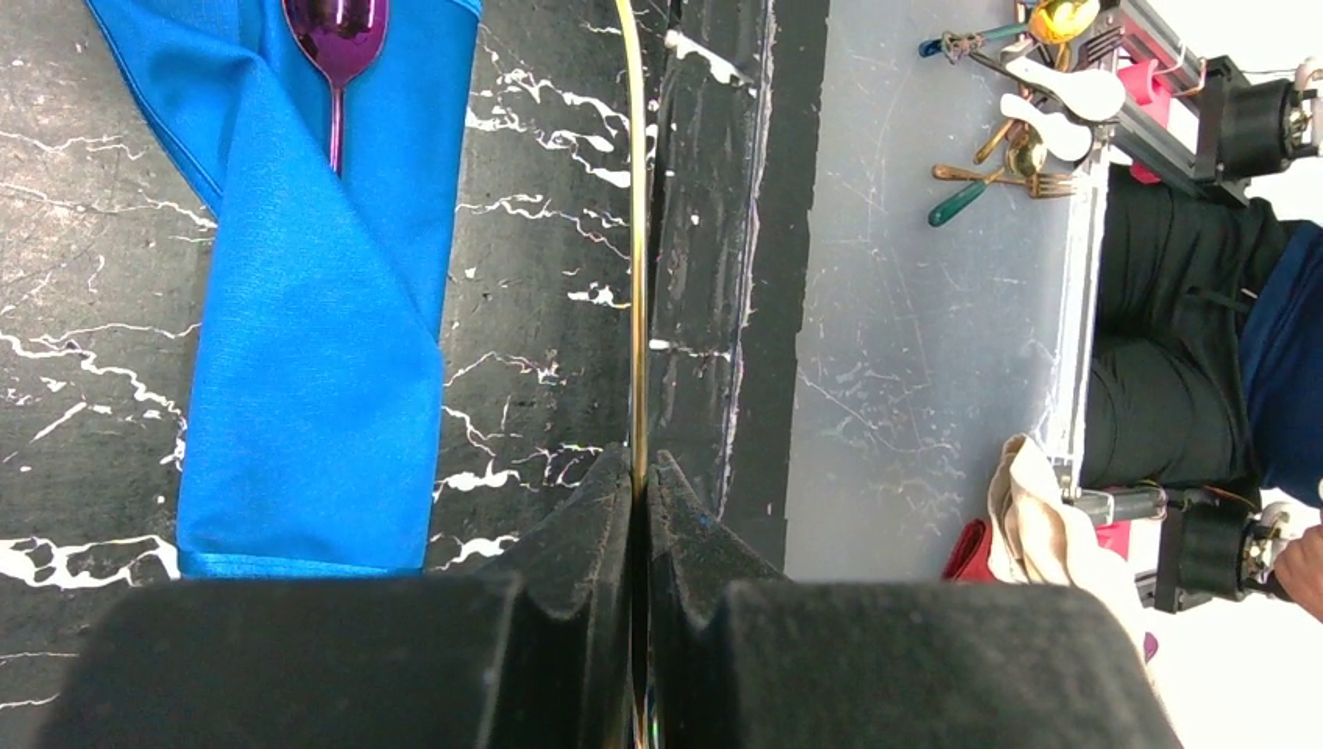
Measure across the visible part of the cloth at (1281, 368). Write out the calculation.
Actual size: about 28.4 cm
Opposite edges: (1281, 259), (1281, 489)
Apparent size = 489 - 259 = 230 px
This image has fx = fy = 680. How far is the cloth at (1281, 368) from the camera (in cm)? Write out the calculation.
Distance = focal length * actual size / apparent size = 680 * 28.4 / 230 = 84.0 cm
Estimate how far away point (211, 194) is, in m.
0.249
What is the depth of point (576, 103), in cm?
34.1
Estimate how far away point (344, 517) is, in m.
0.267
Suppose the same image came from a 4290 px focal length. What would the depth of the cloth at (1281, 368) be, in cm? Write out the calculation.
Distance = focal length * actual size / apparent size = 4290 * 28.4 / 230 = 529.7 cm
